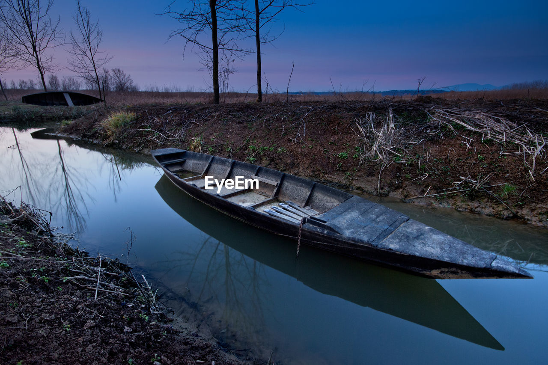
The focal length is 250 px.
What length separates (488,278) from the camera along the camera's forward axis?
8.70 ft

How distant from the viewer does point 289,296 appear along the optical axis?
3.35m

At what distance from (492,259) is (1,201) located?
25.3ft

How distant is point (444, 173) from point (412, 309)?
4157 millimetres

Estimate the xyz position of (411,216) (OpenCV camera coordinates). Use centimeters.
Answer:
(280, 70, 520)

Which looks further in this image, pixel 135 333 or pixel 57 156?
pixel 57 156

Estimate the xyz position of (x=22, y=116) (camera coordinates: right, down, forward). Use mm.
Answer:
(-17304, -4565, 17531)

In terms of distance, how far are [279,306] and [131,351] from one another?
64.3 inches

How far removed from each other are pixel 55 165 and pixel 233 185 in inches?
270

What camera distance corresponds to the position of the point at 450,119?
7.10 metres

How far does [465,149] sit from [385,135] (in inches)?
73.6

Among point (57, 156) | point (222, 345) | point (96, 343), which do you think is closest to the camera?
point (96, 343)

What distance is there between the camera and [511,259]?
159 inches

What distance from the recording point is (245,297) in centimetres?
328

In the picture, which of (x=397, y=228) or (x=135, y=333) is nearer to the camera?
(x=135, y=333)

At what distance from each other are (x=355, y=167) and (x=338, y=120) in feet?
6.81

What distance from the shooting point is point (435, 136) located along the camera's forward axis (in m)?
6.88

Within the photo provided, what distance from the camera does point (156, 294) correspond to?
10.2 ft

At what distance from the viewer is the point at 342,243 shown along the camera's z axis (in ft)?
11.4

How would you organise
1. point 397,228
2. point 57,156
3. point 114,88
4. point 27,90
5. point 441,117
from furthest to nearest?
point 27,90 → point 114,88 → point 57,156 → point 441,117 → point 397,228

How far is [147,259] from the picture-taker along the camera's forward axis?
3.96 m

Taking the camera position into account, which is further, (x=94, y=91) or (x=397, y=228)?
(x=94, y=91)

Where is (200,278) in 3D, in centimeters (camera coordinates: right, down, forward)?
(-103, 135, 358)
